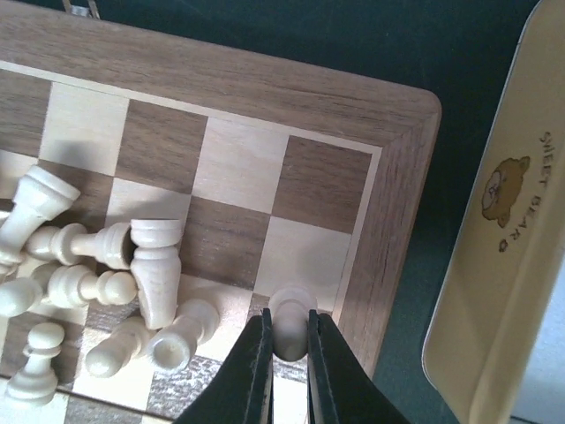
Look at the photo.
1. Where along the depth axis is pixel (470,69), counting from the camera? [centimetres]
14.4 cm
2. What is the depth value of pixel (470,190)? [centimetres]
14.7 cm
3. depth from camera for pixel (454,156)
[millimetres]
147 mm
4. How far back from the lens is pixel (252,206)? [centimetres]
12.8 cm
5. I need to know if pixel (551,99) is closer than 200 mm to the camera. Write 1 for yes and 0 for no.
1
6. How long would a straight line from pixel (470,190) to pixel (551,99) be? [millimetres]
45 mm
